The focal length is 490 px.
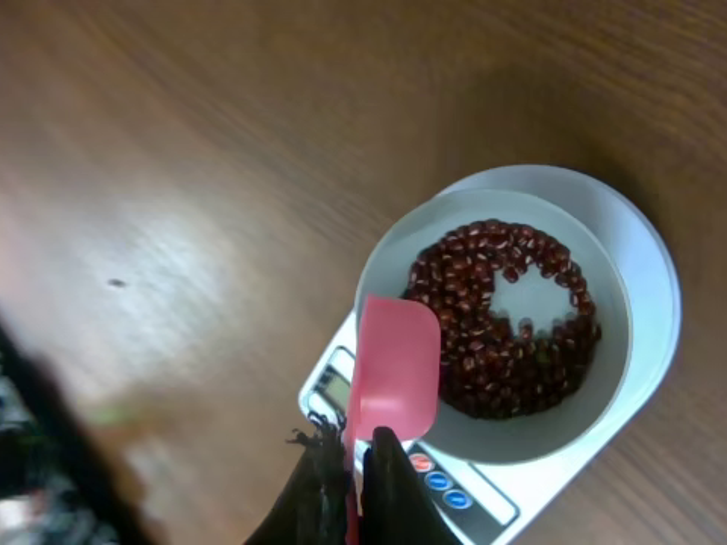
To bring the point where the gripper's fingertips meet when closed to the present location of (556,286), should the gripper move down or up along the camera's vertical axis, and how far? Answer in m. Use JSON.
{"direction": "up", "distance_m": 0.028}

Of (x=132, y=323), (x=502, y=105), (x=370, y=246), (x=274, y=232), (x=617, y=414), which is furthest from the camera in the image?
(x=132, y=323)

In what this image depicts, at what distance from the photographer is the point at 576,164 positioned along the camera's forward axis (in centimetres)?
27.3

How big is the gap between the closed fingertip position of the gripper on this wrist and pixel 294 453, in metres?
0.283

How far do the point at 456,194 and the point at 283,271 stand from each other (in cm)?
17.6

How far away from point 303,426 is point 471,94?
9.87 inches

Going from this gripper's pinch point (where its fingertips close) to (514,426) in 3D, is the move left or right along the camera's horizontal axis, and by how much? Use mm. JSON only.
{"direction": "right", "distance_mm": 71}

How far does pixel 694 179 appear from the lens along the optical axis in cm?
24.8

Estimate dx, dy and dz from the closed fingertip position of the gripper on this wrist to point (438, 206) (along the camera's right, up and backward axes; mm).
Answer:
(35, 65, -132)

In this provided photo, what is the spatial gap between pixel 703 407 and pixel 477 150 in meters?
0.183

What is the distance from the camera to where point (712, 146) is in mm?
245

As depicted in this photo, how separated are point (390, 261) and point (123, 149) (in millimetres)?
318

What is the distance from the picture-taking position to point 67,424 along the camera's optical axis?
47.4 cm

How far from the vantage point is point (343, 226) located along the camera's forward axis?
1.110ft

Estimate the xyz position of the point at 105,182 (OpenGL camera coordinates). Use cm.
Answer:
(-23.7, 8.3, -44.8)

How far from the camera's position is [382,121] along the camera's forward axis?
0.326m

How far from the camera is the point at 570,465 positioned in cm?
25.3

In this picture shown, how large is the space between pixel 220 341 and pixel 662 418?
0.986 ft

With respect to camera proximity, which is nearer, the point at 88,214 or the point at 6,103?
the point at 88,214

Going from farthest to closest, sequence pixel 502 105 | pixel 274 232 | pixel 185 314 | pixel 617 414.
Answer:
pixel 185 314 → pixel 274 232 → pixel 502 105 → pixel 617 414

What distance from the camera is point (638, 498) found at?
0.259 meters

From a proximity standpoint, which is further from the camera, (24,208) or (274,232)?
(24,208)

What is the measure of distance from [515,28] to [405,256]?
15.8cm

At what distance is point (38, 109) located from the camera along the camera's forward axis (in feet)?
1.620

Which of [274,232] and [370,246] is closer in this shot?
[370,246]

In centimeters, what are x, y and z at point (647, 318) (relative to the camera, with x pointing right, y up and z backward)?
(13.0, -2.1, -22.4)

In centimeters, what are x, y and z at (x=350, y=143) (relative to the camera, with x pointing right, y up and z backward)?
(-0.9, 8.9, -33.6)
